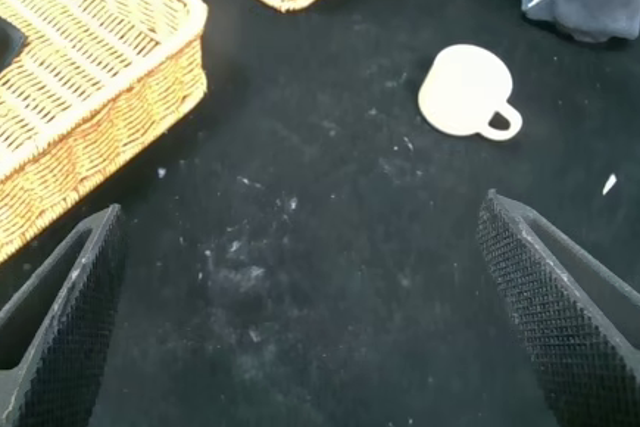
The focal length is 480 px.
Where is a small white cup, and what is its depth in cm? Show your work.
Pixel: (467, 90)
Opposite edges: (470, 44), (470, 134)
Size in the image = 134 - 44 = 90 px
Actual size: about 6.4 cm
Distance from the camera = focal length * actual size / size in the image = 480 * 6.4 / 90 = 34.1 cm
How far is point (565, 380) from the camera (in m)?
0.09
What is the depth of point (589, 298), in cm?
8.4
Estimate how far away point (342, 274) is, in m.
0.30
